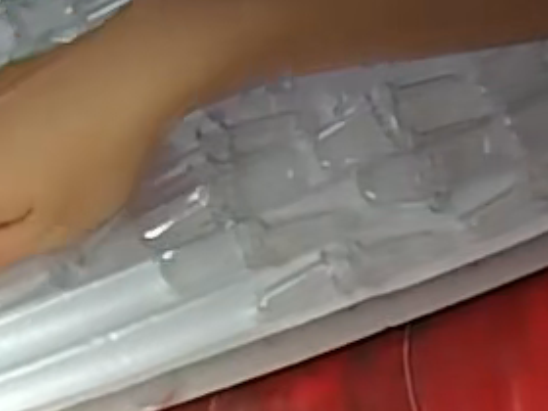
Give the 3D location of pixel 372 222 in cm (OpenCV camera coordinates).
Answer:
(3.9, 0.6, 43.8)

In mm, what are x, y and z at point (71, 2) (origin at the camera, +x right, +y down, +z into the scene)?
(-94, -94, 518)

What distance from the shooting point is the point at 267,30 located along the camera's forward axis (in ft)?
1.21

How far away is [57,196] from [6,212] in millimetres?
20

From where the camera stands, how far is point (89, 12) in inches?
20.34

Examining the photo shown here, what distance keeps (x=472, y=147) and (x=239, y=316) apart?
0.13 meters

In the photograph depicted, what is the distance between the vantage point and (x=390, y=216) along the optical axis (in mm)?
436

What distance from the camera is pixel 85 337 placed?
1.367 feet

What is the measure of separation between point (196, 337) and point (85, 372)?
4.1 cm

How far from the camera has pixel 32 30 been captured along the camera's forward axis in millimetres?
516

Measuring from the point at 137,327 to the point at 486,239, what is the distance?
134 mm

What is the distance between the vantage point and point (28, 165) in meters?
0.38

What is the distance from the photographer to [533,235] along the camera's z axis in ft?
1.38

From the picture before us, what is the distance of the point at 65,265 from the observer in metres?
0.45

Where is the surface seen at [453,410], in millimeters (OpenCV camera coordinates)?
(69, 78, 435)

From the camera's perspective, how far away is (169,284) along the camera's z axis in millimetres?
429
